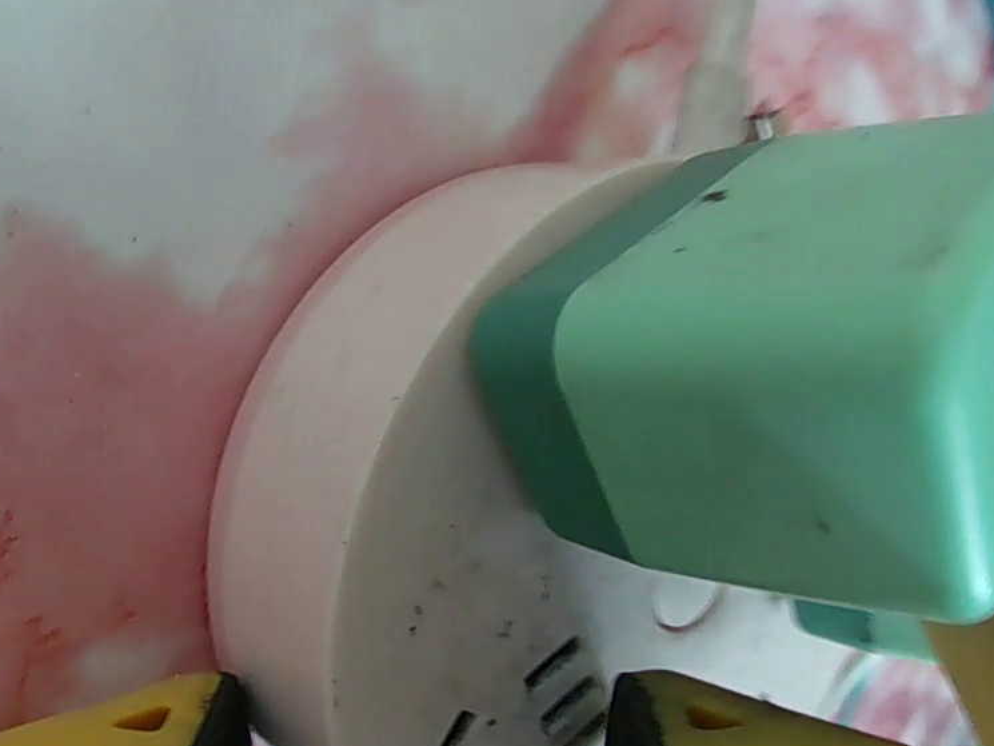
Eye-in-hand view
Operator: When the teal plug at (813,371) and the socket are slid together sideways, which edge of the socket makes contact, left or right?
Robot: right
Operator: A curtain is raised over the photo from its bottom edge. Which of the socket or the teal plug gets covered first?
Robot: the socket
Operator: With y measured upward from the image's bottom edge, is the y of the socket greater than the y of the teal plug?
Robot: no
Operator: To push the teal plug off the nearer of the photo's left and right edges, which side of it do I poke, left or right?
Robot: left
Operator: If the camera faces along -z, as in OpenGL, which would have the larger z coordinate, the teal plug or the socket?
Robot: the teal plug
